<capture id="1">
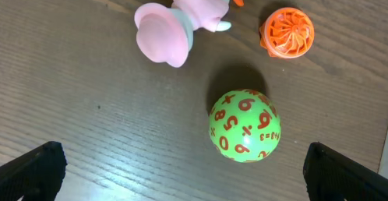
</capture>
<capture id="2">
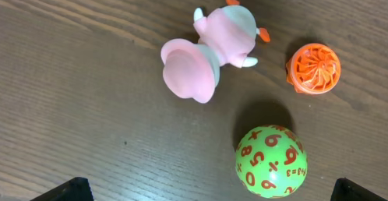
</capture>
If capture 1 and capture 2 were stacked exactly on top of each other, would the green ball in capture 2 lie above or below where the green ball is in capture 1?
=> below
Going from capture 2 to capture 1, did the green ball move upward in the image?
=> yes
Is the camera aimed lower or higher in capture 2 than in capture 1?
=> higher
